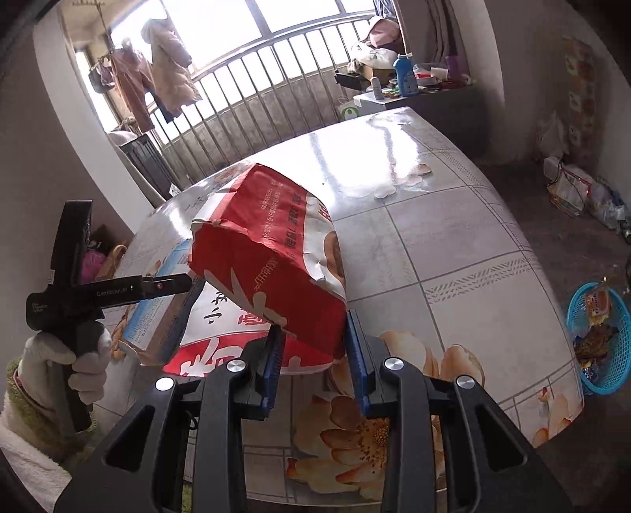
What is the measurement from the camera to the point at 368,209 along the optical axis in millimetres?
257

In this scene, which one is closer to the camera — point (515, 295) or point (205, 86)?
point (515, 295)

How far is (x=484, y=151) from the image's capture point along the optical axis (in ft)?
3.30

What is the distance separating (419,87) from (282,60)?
1543 mm

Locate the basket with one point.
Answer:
(613, 371)

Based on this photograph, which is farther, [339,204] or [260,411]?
[339,204]

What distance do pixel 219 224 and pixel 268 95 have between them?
2404mm

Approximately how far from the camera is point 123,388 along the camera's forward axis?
0.647ft

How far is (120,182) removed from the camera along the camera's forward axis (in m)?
1.06

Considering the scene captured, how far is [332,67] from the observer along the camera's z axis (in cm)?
171.7

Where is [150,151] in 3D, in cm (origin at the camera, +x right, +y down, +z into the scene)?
(-128.5, -86.1, 145.4)

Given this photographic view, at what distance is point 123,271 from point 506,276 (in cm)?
63.7

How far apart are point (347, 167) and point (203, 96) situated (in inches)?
91.91

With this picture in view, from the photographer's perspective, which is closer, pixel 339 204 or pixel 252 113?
pixel 339 204

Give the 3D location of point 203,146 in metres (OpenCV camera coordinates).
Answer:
(-1.158, -1.203, 2.176)

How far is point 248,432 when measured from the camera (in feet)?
0.45

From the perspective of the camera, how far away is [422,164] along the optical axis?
285mm

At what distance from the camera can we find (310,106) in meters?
2.00
